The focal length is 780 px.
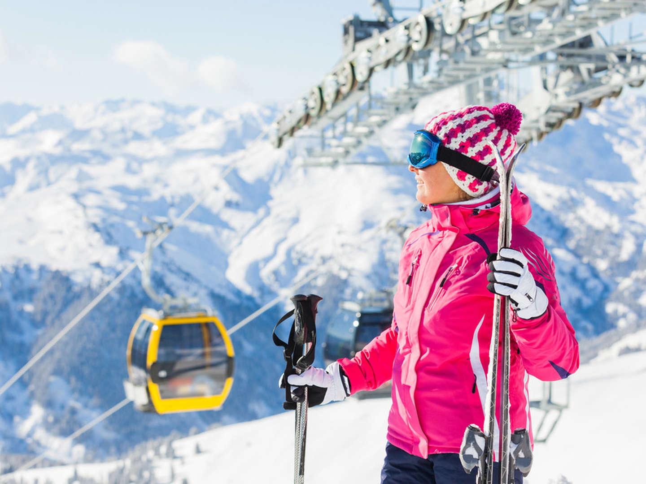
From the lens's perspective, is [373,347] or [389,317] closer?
[373,347]

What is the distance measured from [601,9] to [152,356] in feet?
25.7

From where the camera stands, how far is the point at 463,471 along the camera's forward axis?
76.1 inches

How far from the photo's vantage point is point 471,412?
1943 mm

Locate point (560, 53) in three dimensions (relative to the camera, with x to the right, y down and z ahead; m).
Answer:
(2.94, -2.34, 9.61)

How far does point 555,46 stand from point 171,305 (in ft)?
25.1

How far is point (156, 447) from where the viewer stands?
258ft

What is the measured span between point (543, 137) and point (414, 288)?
9.41 metres

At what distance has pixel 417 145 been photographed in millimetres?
2076

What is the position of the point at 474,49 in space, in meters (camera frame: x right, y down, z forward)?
(1.65, -2.10, 8.46)

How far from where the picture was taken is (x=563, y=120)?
10438mm

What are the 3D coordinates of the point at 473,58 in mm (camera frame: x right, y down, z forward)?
(1577, -1935, 8172)

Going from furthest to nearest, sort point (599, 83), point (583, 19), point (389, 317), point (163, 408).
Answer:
point (389, 317) > point (163, 408) > point (599, 83) > point (583, 19)

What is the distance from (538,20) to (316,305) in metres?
7.66

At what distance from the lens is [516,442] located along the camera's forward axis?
188 centimetres

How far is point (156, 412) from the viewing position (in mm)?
11727

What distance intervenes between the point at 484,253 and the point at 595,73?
8.81 m

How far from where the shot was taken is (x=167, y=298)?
480 inches

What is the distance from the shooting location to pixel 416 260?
2.17 metres

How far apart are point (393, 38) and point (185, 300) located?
603cm

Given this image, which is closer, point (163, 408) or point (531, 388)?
point (163, 408)

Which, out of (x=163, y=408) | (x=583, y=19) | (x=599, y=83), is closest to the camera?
(x=583, y=19)

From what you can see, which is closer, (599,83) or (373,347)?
(373,347)
